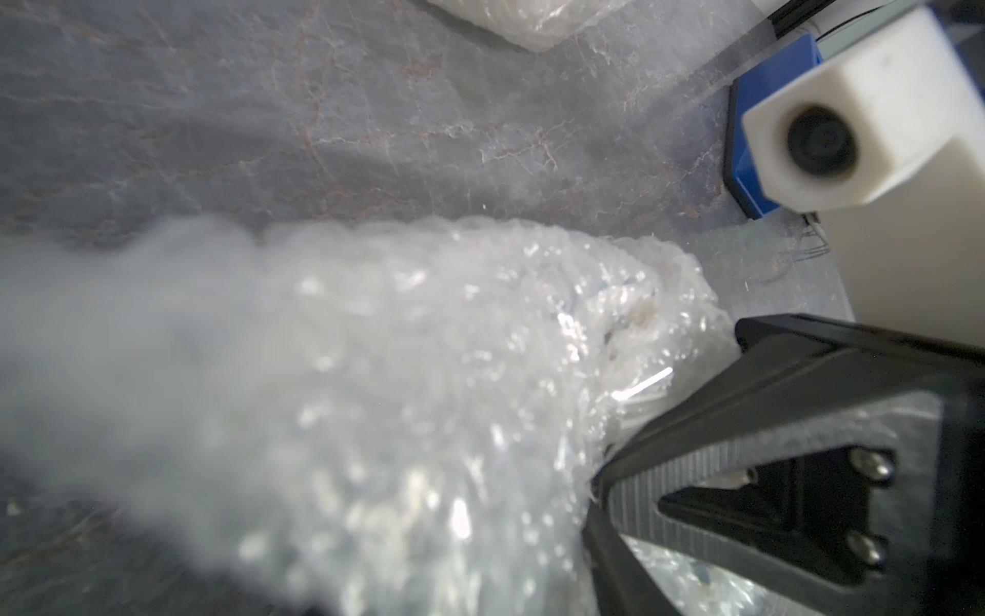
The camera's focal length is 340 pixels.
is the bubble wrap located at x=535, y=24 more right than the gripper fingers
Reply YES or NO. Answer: YES
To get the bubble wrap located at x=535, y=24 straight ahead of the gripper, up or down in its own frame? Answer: up
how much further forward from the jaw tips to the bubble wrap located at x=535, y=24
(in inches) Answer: 3.5 inches
